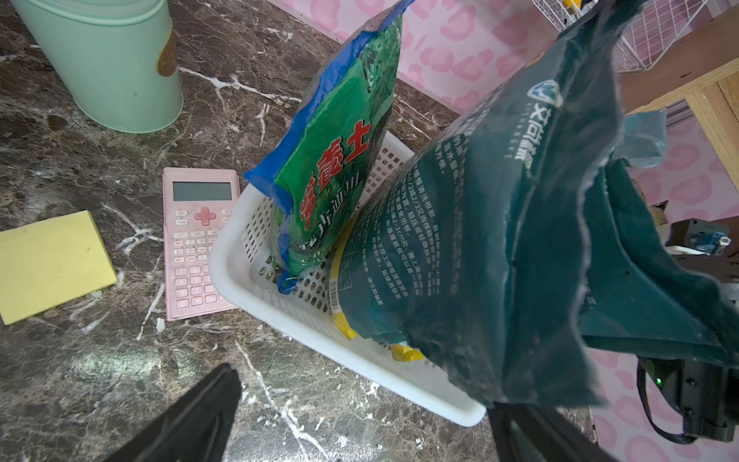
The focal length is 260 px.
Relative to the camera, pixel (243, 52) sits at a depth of 401 millimetres.
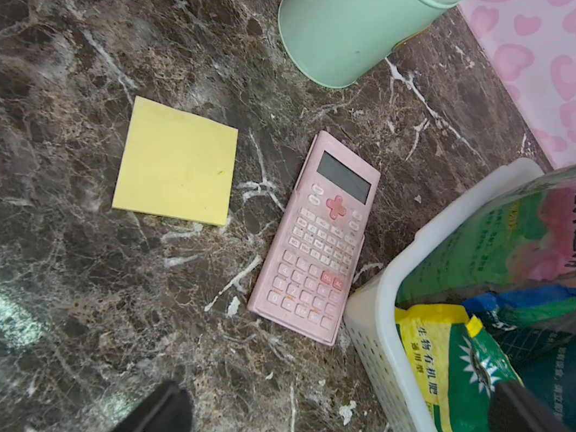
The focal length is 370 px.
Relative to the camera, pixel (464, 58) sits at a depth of 486 millimetres.
